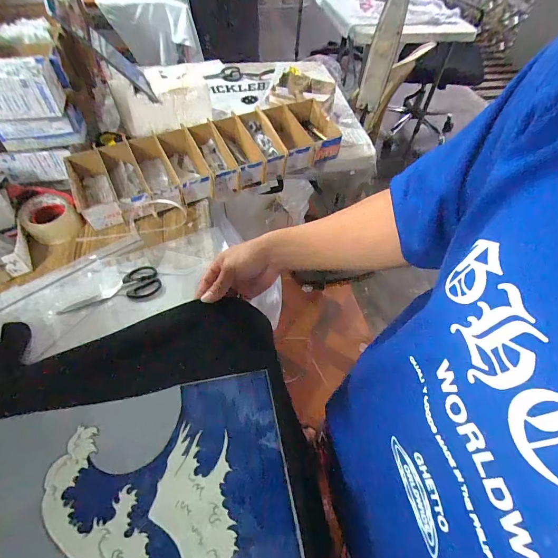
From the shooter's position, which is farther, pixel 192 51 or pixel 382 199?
pixel 192 51

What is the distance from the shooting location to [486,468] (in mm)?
196

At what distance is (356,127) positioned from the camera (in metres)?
1.04

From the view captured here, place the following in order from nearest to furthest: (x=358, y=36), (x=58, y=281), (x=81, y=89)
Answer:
(x=58, y=281), (x=81, y=89), (x=358, y=36)

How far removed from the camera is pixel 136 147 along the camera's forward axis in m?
0.77

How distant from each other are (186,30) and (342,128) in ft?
2.52

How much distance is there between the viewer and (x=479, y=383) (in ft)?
0.63

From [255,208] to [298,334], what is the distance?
1.853ft

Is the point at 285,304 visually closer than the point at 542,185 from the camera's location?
No

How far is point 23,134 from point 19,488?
26.37 inches

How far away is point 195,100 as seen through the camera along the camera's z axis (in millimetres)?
906

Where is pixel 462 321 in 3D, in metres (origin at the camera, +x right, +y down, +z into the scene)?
(0.113, 0.026, 0.204)

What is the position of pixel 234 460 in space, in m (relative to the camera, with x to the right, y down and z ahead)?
(-0.051, 0.207, 0.381)

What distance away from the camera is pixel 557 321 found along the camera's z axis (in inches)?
5.99

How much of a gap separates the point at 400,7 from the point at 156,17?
86.6 centimetres

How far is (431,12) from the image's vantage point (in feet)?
5.71

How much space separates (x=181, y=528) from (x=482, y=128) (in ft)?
1.50

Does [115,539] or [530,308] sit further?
[115,539]

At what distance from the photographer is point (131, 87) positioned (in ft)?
2.60

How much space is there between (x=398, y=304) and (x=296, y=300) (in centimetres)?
46.5

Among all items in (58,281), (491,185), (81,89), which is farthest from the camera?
(81,89)

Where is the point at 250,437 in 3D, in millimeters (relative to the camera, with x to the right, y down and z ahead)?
(-33, 188, 396)

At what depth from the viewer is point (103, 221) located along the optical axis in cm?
71.6
